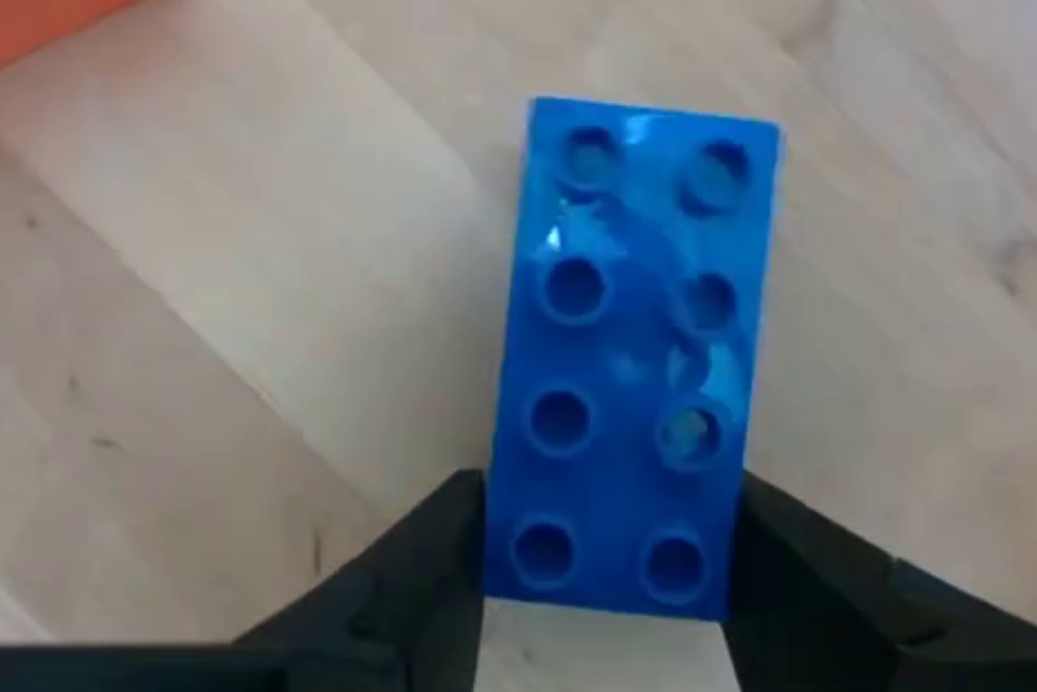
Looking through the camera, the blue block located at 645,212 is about 3 inches away.
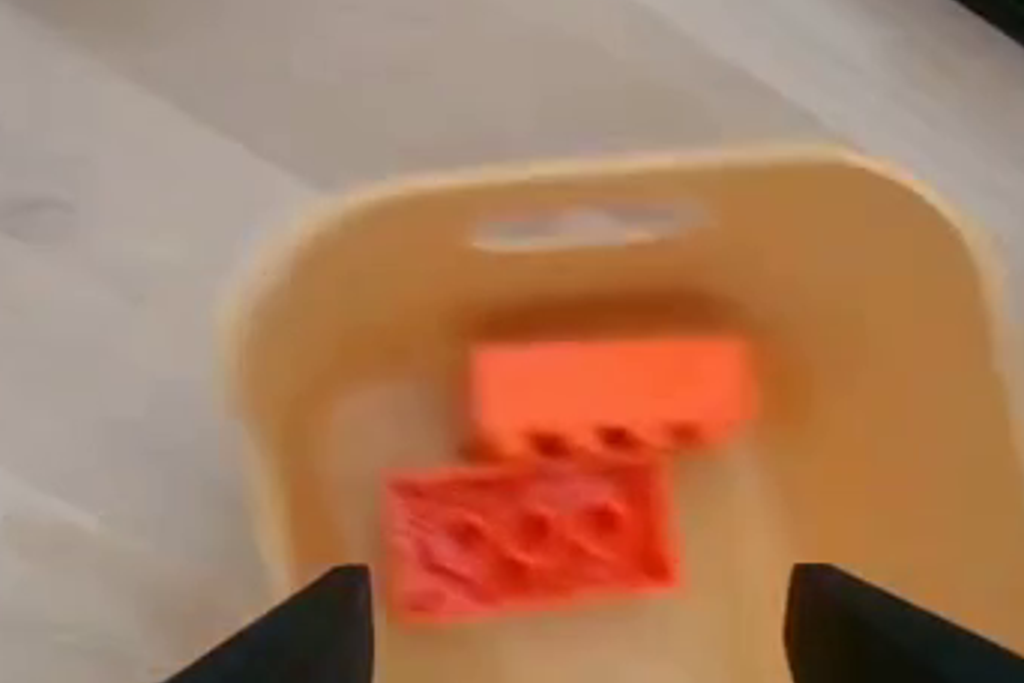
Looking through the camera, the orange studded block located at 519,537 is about 8 inches away.
